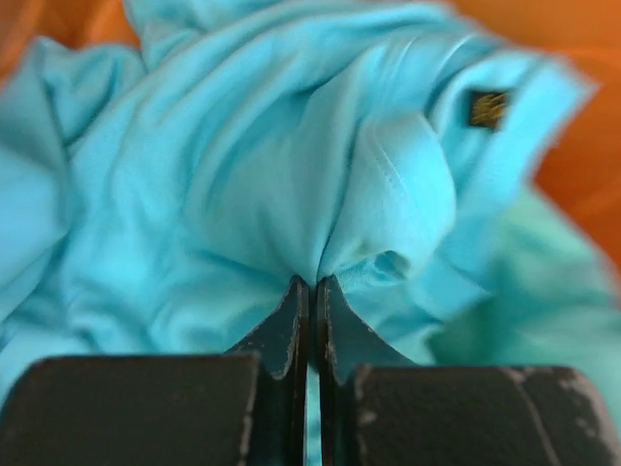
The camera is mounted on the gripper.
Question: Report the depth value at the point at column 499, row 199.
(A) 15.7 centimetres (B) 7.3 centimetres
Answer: A

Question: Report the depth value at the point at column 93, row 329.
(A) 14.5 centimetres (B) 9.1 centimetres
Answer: A

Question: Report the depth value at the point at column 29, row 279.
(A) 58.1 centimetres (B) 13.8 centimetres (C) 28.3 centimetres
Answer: B

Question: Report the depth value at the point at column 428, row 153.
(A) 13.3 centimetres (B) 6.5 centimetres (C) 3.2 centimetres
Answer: A

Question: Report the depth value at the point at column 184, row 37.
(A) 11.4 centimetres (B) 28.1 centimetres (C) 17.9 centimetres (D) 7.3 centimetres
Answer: C

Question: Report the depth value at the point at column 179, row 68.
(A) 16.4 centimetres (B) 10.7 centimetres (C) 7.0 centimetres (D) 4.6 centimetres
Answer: A

